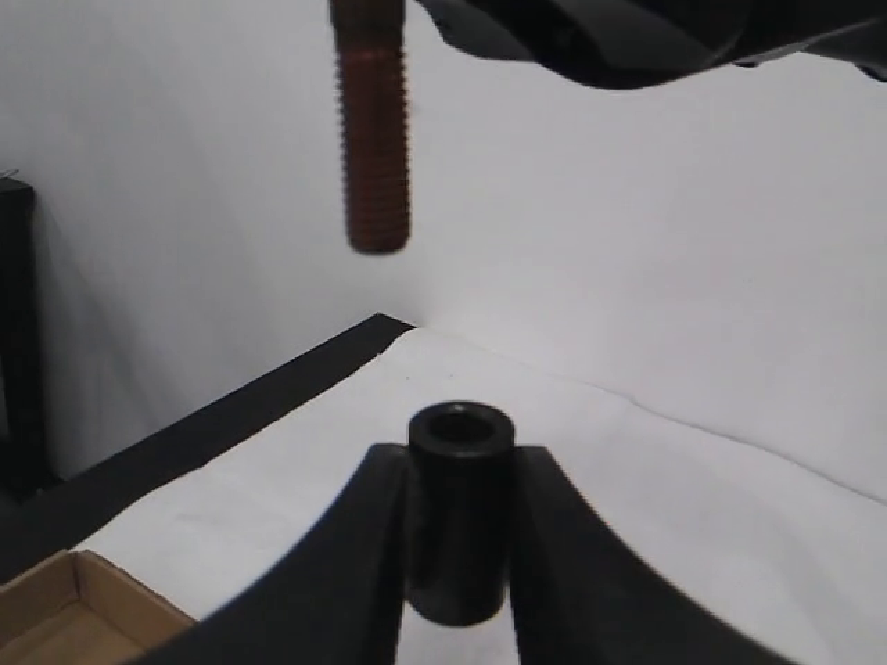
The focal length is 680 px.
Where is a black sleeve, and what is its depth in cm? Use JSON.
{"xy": [460, 532], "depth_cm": 10.5}
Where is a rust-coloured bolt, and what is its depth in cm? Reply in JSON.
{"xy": [372, 139], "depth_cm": 8.1}
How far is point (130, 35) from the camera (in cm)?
95.6
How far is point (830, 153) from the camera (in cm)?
62.0
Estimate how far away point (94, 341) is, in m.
1.262
